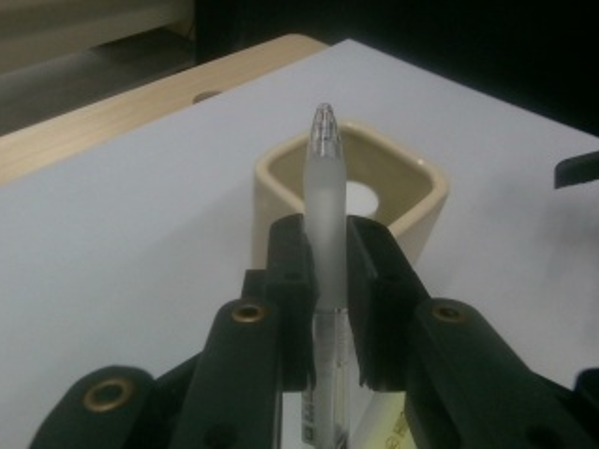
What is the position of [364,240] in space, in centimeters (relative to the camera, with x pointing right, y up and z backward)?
(1.4, -0.4, -8.9)

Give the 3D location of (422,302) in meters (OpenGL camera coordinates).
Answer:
(0.022, -0.014, -0.075)

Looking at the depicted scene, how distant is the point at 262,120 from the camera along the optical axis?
42.8 cm

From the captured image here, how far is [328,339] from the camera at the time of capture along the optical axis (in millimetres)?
91

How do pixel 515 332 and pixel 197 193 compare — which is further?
pixel 197 193

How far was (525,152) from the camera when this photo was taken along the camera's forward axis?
0.44 metres

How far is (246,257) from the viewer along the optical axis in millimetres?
299

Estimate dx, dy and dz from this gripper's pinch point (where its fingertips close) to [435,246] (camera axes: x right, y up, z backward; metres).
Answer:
(0.103, -0.010, -0.215)

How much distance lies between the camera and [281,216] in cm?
19.7

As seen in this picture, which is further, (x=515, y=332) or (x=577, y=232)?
(x=577, y=232)

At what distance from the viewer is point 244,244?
30.7cm

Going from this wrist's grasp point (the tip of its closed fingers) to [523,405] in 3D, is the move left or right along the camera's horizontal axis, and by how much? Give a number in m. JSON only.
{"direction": "right", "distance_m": 0.022}

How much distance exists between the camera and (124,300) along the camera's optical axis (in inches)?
10.30

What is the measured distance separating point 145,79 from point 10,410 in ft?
5.94

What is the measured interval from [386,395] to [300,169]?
5.57 inches

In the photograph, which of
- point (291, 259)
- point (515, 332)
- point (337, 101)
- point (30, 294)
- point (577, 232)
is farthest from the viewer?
point (337, 101)

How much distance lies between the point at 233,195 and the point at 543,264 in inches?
10.12

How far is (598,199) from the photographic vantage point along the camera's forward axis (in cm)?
39.7

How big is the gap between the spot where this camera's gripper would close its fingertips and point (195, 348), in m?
0.16

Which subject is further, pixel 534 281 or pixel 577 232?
pixel 577 232

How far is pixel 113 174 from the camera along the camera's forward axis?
34.4 centimetres

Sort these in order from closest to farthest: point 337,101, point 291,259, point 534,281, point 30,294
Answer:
point 291,259 → point 30,294 → point 534,281 → point 337,101

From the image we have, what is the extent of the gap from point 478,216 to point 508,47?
561 mm

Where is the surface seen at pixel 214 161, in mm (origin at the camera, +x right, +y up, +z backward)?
(-78, 57, -371)

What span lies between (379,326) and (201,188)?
11.40 inches

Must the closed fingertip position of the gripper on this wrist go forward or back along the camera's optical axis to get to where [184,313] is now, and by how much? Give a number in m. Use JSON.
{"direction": "forward", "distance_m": 0.147}

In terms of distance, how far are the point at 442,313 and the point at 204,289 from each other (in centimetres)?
22.3
